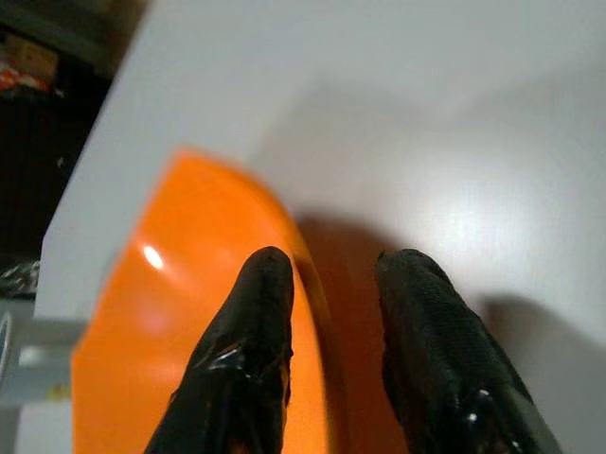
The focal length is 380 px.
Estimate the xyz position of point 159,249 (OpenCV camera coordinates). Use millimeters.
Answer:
(-78, 14, 209)

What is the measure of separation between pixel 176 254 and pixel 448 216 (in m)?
0.14

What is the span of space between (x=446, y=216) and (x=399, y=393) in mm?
66

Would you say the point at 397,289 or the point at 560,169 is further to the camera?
the point at 560,169

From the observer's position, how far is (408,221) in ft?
0.44

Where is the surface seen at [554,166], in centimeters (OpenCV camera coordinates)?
(6.7, -1.5, 10.2)

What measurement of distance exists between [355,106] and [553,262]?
10.0 cm

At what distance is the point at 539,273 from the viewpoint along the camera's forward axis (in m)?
0.10

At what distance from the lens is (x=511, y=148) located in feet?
0.36

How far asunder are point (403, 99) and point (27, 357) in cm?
39.2

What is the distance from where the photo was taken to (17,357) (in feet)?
1.14

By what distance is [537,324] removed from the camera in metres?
0.10

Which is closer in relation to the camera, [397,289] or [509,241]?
[397,289]

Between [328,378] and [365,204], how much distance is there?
75 mm

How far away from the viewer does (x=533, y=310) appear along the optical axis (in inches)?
3.86

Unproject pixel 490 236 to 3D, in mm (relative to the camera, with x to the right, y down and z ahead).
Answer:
(53, 4, 110)

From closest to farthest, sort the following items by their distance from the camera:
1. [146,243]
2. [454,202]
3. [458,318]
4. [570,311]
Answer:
[458,318] < [570,311] < [454,202] < [146,243]

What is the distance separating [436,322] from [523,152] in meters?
0.07

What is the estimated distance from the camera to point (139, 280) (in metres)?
0.22

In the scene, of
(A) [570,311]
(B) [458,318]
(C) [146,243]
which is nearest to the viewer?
(B) [458,318]

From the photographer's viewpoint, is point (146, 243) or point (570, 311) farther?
point (146, 243)

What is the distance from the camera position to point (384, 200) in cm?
14.2

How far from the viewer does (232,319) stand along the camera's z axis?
0.07 m
